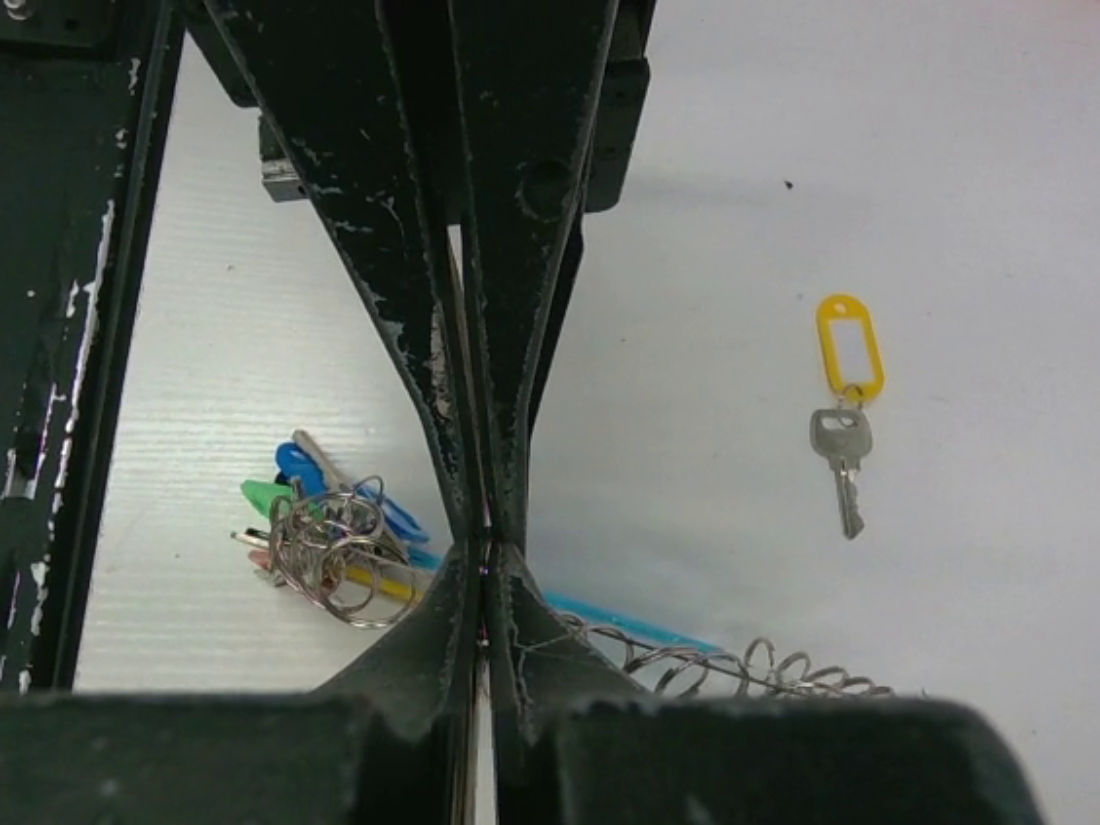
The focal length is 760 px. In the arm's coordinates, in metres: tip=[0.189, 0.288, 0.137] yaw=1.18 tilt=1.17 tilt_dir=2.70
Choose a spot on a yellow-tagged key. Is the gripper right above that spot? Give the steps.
Yellow-tagged key: pixel (843, 322)
Where the gripper would land: (449, 615)
Gap right in the image ≈ 0.163 m
Gap up in the image ≈ 0.121 m
Image right, in the arm's axes = (cos(yaw), sin(yaw)) = (cos(1.18), sin(1.18)) = (0.381, 0.925)
Image up, in the arm's axes = (-sin(yaw), cos(yaw)) = (-0.925, 0.381)
Move = gap right × image right + gap up × image up = 0.163 × (0.381, 0.925) + 0.121 × (-0.925, 0.381) = (-0.050, 0.197) m
New position = tip + move = (0.189, 0.288) + (-0.050, 0.197) = (0.139, 0.485) m
Distance to move = √((-0.050)² + 0.197²) = 0.203 m
Lined up (within 0.02 m)? 0.203 ≥ 0.02, so no
